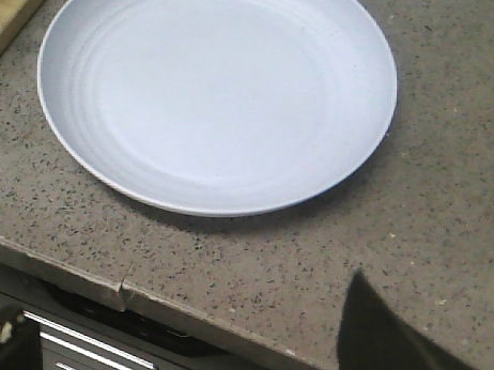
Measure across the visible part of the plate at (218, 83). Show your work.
Real size ≈ 22.2 cm
Edge pixels: (39, 83), (396, 83)
Size in the image = 396 - 39 = 357 px
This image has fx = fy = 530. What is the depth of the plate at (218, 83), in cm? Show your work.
Distance from the camera = focal length * real size / size in the image = 530 * 22.2 / 357 = 33.0 cm
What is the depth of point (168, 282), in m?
0.294
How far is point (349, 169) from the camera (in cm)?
29.7
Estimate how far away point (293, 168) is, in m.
0.323
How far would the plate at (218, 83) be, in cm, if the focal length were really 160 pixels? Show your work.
Distance from the camera = focal length * real size / size in the image = 160 * 22.2 / 357 = 9.9 cm
